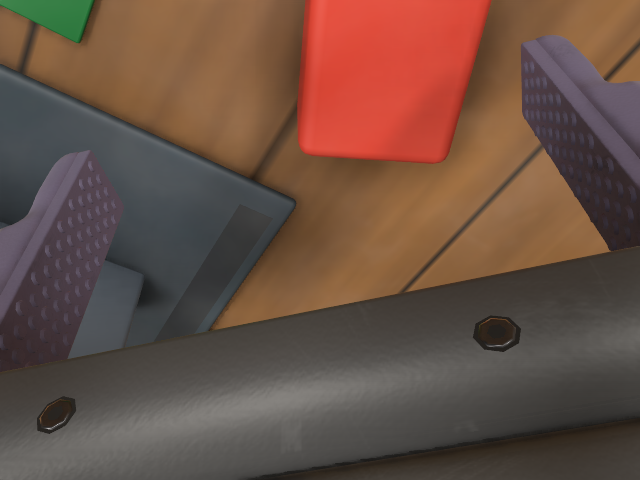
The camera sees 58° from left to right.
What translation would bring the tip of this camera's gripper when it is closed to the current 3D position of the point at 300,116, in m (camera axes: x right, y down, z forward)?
(-0.002, -0.010, 0.028)

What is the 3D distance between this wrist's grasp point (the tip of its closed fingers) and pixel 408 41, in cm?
4.0

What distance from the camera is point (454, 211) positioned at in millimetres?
243

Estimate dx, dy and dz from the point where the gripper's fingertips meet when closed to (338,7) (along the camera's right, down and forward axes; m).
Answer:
(0.009, -0.034, 0.003)

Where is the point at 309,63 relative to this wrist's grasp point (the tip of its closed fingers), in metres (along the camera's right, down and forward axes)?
(0.001, -0.022, 0.015)

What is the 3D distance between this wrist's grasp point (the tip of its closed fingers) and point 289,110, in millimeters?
64

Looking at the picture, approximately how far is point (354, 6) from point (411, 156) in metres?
0.051

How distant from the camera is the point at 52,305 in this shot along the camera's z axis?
0.120 meters

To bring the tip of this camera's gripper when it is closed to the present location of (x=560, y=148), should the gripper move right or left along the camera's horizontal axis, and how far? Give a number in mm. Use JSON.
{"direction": "right", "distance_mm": 55}

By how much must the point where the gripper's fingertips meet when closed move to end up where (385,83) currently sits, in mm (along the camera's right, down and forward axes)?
(23, -17, 17)

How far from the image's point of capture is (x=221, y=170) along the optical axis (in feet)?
0.725

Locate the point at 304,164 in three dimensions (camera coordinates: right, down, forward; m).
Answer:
(-0.006, -0.030, 0.225)

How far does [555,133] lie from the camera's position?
0.123 meters

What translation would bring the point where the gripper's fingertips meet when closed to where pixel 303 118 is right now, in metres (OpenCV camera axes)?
(-0.001, -0.009, 0.026)

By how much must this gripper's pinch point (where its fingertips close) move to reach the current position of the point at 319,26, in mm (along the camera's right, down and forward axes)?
(4, -30, 7)

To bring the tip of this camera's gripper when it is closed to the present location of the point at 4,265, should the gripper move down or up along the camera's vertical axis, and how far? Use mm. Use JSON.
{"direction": "down", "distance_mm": 34}

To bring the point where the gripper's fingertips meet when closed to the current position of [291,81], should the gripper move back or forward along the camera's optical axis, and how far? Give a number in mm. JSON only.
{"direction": "forward", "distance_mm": 53}

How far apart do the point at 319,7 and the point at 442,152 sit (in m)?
0.060

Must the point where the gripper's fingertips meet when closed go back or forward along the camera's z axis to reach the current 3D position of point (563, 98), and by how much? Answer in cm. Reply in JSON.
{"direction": "back", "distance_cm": 3.5}

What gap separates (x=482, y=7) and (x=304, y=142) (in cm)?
6.4
